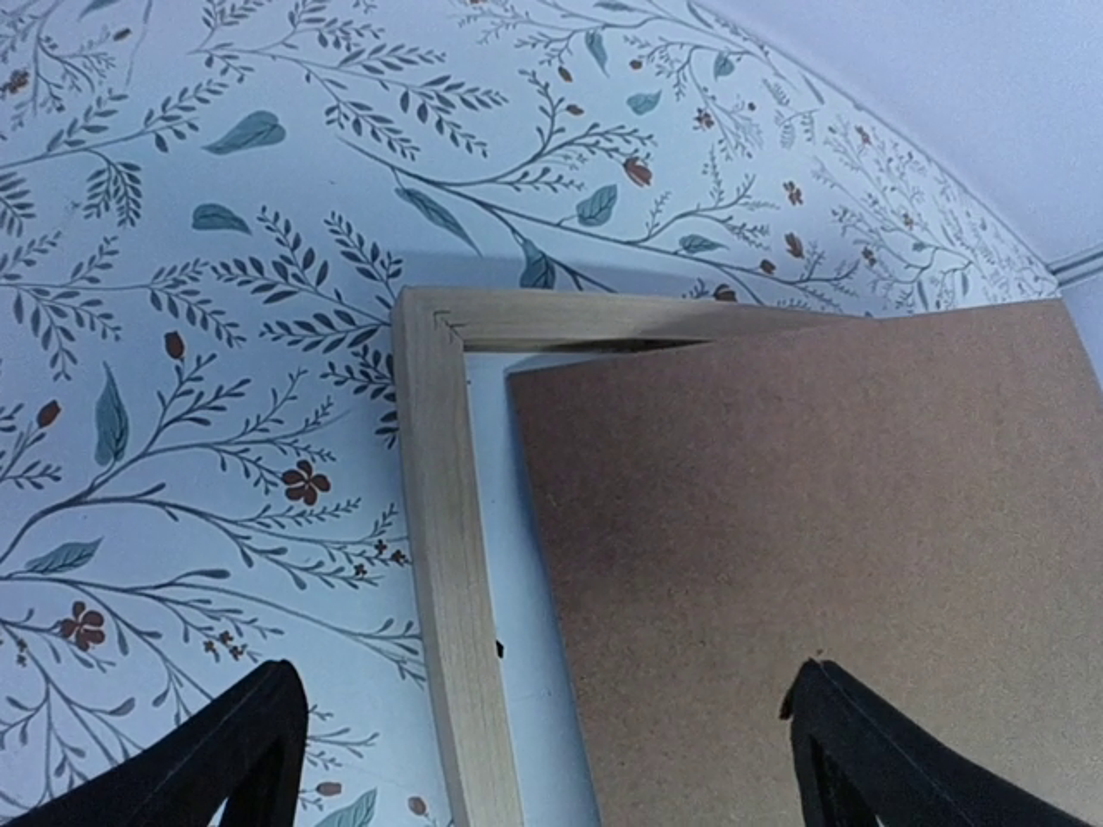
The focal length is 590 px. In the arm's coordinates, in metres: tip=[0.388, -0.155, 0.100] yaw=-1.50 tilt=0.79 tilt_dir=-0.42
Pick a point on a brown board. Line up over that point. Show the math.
Brown board: at (867, 495)
Going straight down, the gripper lands at: (432, 634)
Gap right in the picture ≈ 0.130 m
Gap up in the picture ≈ 0.040 m
Picture right, in the arm's axes = (cos(yaw), sin(yaw)) = (cos(-1.50), sin(-1.50)) = (0.071, -0.997)
Picture up, in the arm's axes = (-sin(yaw), cos(yaw)) = (0.997, 0.071)
Move = gap right · picture right + gap up · picture up = 0.130 · (0.071, -0.997) + 0.040 · (0.997, 0.071) = (0.049, -0.127) m
Target = tip + move = (0.388, -0.155) + (0.049, -0.127) = (0.437, -0.282) m
Length of the move = √(0.049² + (-0.127)²) = 0.136 m
Lined up before moving (within 0.02 m)? 0.136 ≥ 0.02, so no
